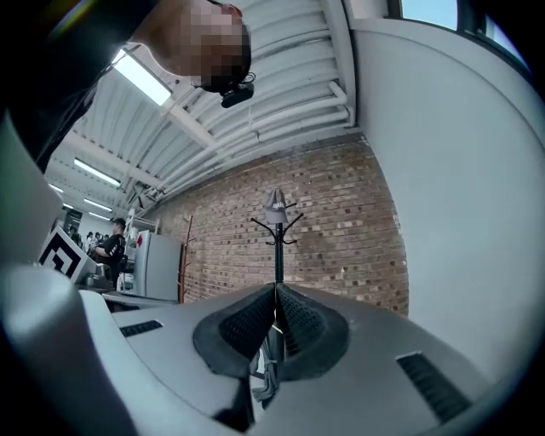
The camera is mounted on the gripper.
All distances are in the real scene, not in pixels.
Question: What's the length of the vector from the spot at 166,234 to the spot at 218,143? Roughly is fine.
Answer: Roughly 2.1 metres.

Question: How far does the coat stand located at 277,247 lie from the point of view of this shot? Roughly is fine.
Answer: 0.9 metres, roughly.

Question: Is it the spot at 301,255 or the spot at 187,209 that's farther from the camera?
Answer: The spot at 187,209 is further away.

Question: Distance of the spot at 217,145 from camera < 2 metres?
Answer: Yes

Question: How far does the camera sit from the spot at 166,234? Roughly is fine.
Answer: The camera is 2.2 metres from the spot at 166,234.

Question: Less than 3 metres between the lens and the spot at 218,143?
Answer: Yes

